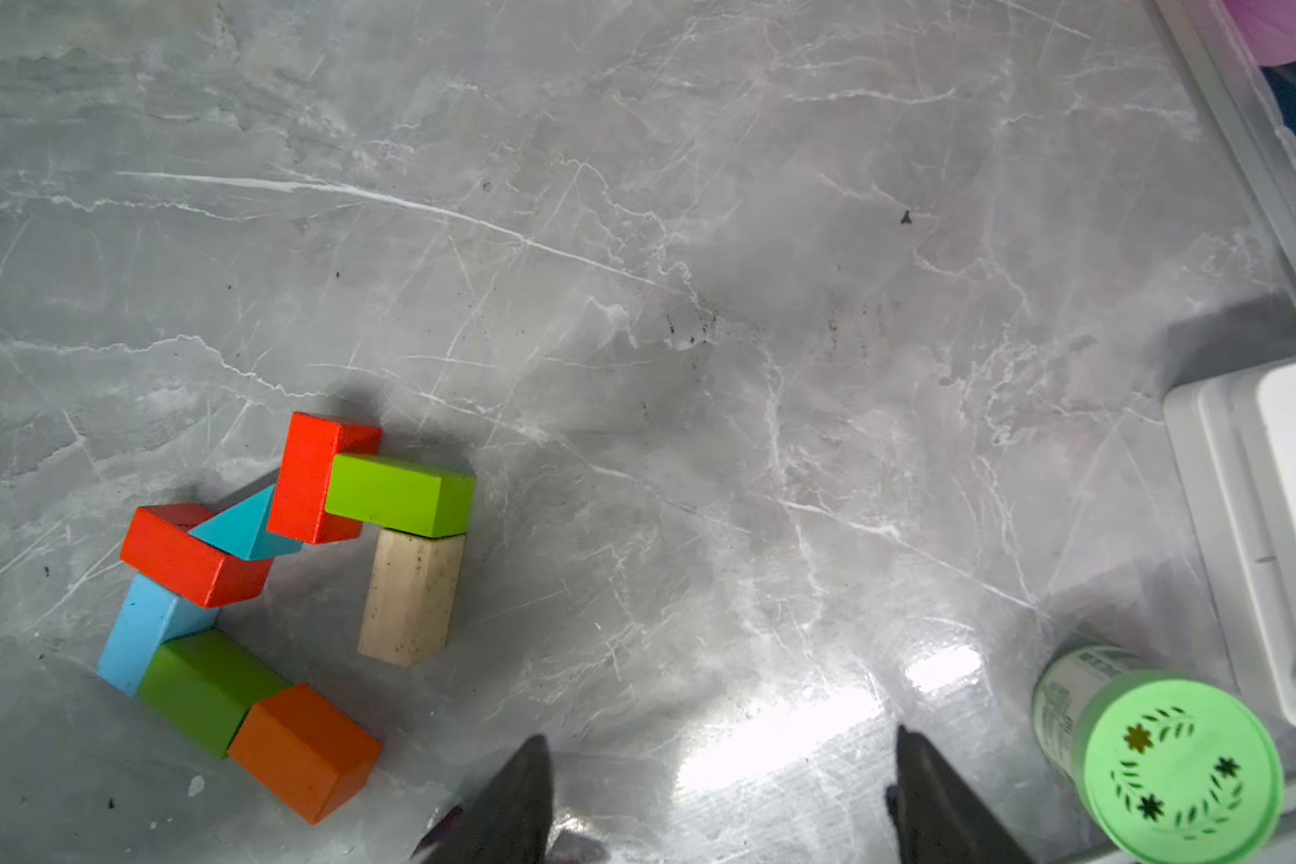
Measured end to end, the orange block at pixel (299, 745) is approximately 2.7 in.
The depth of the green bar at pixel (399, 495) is 10.6 in.
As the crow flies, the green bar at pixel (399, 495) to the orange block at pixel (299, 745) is 5.3 in.
